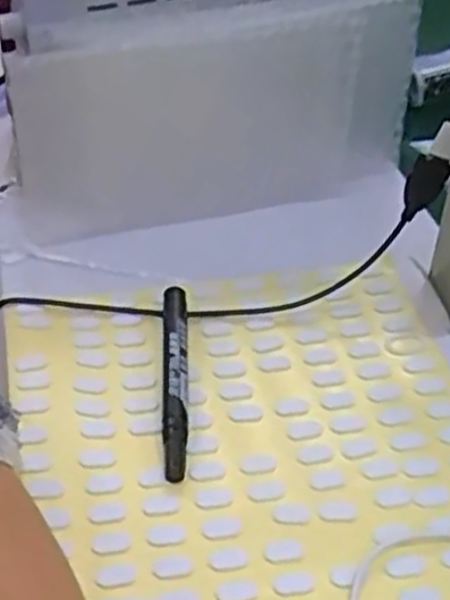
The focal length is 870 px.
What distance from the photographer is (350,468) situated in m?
0.426

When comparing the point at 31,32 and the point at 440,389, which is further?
the point at 31,32

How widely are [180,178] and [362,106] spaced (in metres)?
0.130

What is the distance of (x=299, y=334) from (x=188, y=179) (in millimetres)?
147

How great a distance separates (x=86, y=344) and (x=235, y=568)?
170 millimetres

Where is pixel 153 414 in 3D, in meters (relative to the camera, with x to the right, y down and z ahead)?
(-0.037, 0.059, 0.448)

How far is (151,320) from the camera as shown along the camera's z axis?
20.00 inches

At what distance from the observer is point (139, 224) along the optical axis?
59.0 cm

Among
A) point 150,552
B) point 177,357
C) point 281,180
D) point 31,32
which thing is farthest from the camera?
point 281,180

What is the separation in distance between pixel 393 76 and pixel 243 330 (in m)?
0.217

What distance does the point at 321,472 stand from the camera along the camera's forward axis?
1.388 ft

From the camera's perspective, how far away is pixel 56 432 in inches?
17.34

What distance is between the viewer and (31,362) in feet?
1.563

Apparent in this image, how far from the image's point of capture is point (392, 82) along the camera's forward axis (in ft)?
1.990

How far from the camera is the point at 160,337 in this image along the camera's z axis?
1.630 ft

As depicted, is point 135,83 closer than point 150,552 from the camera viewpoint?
No

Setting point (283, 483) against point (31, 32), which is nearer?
point (283, 483)

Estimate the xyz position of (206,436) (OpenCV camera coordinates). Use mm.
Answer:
(-9, 69, 439)

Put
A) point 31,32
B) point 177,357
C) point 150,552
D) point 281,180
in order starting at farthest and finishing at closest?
1. point 281,180
2. point 31,32
3. point 177,357
4. point 150,552

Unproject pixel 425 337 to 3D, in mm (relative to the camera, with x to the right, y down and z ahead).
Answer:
(113, 22, 503)

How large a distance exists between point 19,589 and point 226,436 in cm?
16.1

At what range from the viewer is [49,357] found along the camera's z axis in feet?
1.577

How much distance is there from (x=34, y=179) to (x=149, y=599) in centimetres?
30.4
